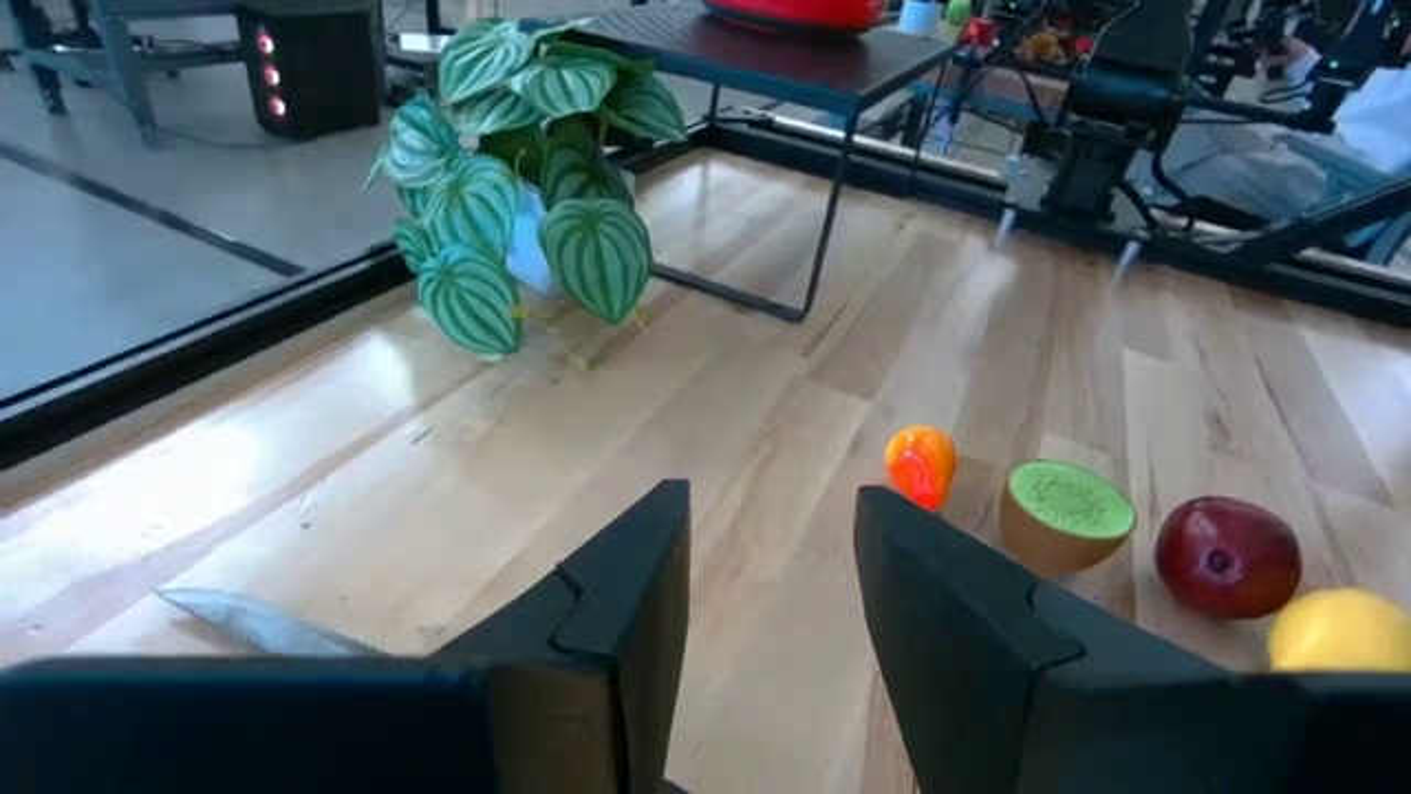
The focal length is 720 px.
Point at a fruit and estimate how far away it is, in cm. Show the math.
Location: (1065, 510)
Edge pixels: (1002, 518), (1134, 518)
Size in pixels = 1134 - 1002 = 132 px
Physical size ≈ 5.1 cm
Distance from the camera = focal length × physical size / size in pixels = 720 × 5.1 / 132 = 27.8 cm
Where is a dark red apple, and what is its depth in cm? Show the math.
Location: (1226, 543)
Edge pixels: (1228, 499), (1228, 618)
Size in pixels = 618 - 499 = 119 px
Physical size ≈ 4.6 cm
Distance from the camera = focal length × physical size / size in pixels = 720 × 4.6 / 119 = 27.8 cm
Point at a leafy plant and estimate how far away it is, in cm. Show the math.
Location: (501, 140)
Edge pixels: (459, 342), (584, 47)
Size in pixels = √((584 - 459)² + (342 - 47)²) = 320 px
Physical size ≈ 16.9 cm
Distance from the camera = focal length × physical size / size in pixels = 720 × 16.9 / 320 = 38.0 cm
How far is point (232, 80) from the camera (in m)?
3.64
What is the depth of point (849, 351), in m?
0.43
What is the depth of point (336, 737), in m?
0.04
